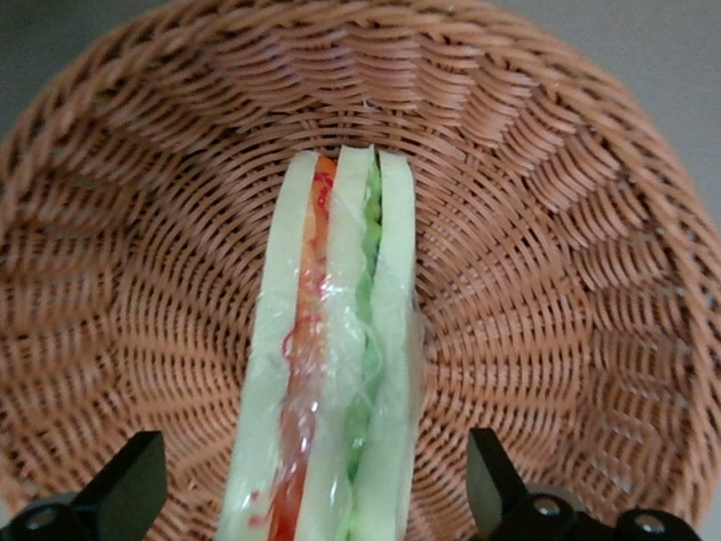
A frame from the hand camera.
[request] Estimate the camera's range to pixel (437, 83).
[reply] Pixel (437, 83) is at a depth of 18.8cm.
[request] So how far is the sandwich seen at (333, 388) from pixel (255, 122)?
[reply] The segment joining the sandwich seen at (333, 388) and pixel (255, 122) has a length of 12.4cm.
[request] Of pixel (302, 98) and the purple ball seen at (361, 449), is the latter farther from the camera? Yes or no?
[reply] I can't find the purple ball in this picture.
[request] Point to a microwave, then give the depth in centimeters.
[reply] I can't spot any microwave.
